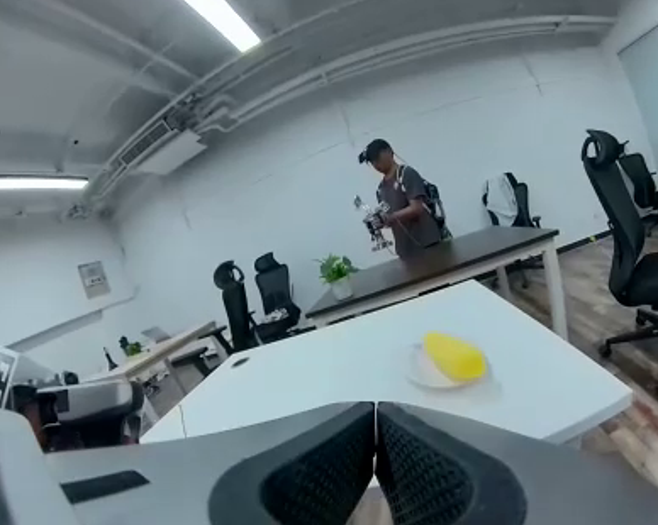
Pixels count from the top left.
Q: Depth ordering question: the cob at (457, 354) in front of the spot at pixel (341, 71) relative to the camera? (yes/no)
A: yes
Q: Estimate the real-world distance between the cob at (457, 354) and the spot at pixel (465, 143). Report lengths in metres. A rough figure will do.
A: Roughly 3.13 m.
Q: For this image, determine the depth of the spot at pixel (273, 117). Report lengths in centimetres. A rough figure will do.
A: Looks like 330 cm.
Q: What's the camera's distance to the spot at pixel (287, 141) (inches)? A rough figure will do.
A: It's 129 in away.
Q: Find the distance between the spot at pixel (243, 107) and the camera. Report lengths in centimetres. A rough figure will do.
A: About 276 cm.
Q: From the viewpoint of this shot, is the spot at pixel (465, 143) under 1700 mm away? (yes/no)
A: no
